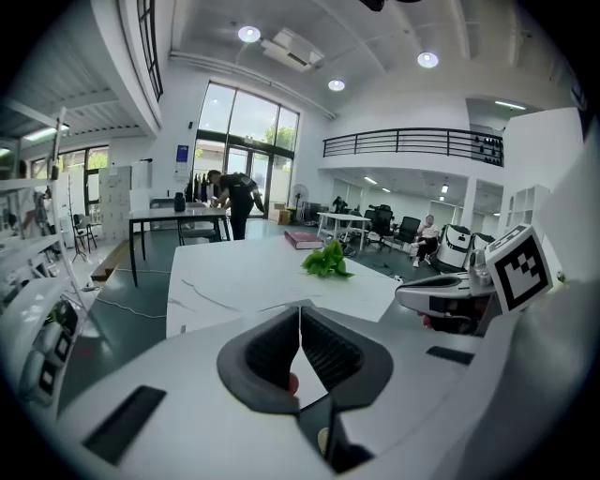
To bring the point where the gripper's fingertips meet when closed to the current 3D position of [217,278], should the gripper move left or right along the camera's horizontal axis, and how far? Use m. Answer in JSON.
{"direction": "left", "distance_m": 0.260}

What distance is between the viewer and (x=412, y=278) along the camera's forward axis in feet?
6.718

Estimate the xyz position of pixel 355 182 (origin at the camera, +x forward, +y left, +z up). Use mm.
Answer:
(6298, -2759, 2545)

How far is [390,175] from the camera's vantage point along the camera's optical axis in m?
4.424

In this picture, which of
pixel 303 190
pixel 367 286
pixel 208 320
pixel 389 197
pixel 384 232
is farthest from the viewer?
pixel 389 197

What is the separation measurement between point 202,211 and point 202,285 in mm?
1524

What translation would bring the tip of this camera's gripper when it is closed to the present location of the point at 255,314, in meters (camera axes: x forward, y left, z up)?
(0.186, 0.106, -0.130)

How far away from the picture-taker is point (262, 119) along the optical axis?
409.9 cm

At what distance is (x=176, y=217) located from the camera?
1172 millimetres

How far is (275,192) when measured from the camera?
526.6 centimetres

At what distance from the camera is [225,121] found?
342.1 centimetres

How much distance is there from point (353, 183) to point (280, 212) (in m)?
4.005

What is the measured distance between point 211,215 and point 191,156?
3.222 meters

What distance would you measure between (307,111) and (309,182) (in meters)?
3.017

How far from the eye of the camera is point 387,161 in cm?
376.7

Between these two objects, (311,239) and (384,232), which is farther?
(384,232)

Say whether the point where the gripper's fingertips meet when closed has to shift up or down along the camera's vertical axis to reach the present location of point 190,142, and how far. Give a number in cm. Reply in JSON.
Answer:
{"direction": "up", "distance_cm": 261.8}

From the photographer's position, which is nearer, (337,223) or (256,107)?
(337,223)

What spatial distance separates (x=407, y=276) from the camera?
2.153 meters

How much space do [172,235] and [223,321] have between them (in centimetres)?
348.3

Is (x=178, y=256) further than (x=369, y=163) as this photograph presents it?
No

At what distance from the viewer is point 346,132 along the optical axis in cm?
472.6

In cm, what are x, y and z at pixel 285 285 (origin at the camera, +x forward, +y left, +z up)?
(42.5, 3.9, -15.6)

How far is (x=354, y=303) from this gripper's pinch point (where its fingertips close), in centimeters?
33.3

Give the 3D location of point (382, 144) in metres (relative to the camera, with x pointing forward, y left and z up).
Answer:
(3.810, -2.761, 2.987)

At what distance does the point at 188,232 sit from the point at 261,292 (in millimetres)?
1818

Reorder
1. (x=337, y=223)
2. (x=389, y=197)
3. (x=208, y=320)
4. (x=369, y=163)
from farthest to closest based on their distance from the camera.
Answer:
(x=389, y=197)
(x=369, y=163)
(x=337, y=223)
(x=208, y=320)
